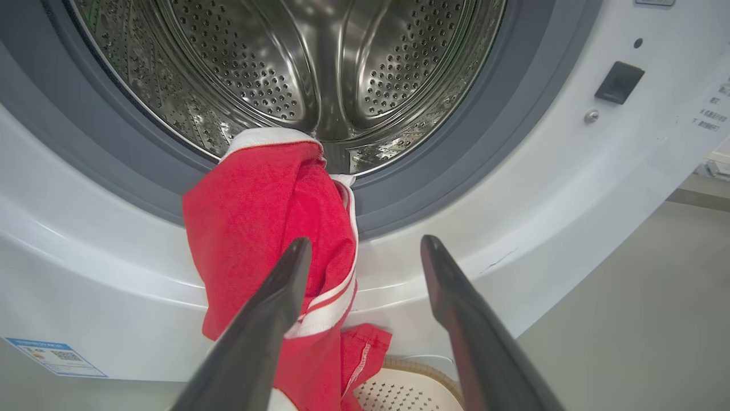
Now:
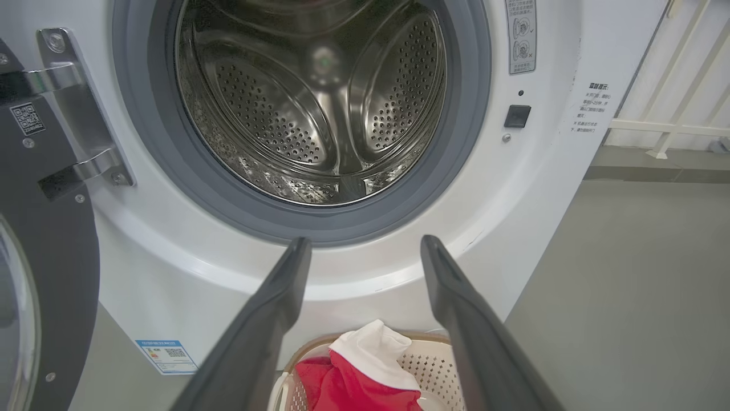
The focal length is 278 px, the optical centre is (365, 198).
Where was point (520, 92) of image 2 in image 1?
[637, 42]
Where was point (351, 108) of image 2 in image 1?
[344, 54]
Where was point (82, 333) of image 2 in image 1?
out of view
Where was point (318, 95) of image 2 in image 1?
[303, 28]
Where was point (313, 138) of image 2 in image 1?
[291, 88]
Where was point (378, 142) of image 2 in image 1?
[373, 107]
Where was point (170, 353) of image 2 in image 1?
[59, 355]
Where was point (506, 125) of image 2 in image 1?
[598, 95]
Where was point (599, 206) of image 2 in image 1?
hidden
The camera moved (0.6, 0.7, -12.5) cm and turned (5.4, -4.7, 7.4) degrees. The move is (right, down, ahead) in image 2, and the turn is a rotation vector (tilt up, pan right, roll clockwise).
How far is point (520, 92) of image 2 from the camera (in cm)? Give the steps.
Same point in image 1: (637, 42)
Lens distortion: too large to triangulate
Depth by eye: about 27.3 cm
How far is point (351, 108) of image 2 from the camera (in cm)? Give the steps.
Same point in image 1: (344, 54)
Lens distortion: small
With the camera's turn undone = (344, 54) rotated by (-5.4, 4.7, -7.4) degrees = (351, 89)
Disparity in y = 89 - 108 = -19 px
Pixels from centre = 89 - 198 = -109 px
Depth = (focal length * move down - pixels from centre * move ahead) / disparity = (278 * 0.7 - (-109) * (-12.5)) / (-19) = (194.6 - 1362.5) / (-19) = -1167.9 / (-19) = 61.5 cm
